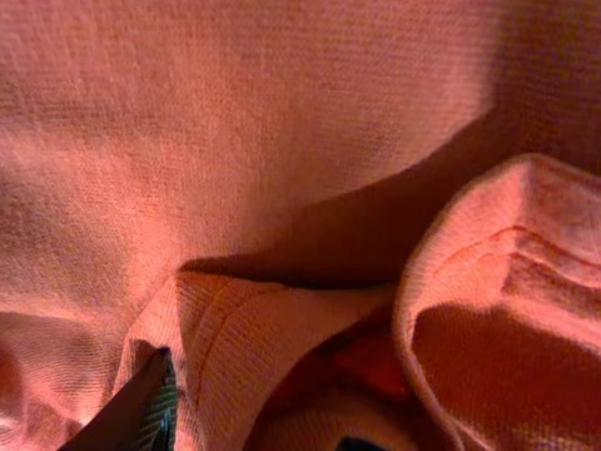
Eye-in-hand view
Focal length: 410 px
Relative to the jaws, the side-to-side position of the shirt @ 152,163 is 17 mm to the left.
From the hand camera's perspective, the shirt @ 152,163 is offset from the gripper centerline by 47 mm up.
Moving straight along its axis, the tool tip reaches the level of the shirt @ 152,163 after 11 mm.
